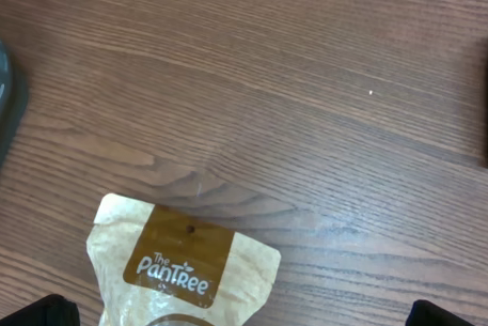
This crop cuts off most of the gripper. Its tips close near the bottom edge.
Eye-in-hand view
**Question:** Before grasping the brown Pantree pouch, does the gripper need to go left?
(A) No
(B) Yes
**Answer:** (B)

**Question:** how far forward must the claw go to be level with the brown Pantree pouch
(A) 5.1 in
(B) 10.2 in
**Answer:** (A)

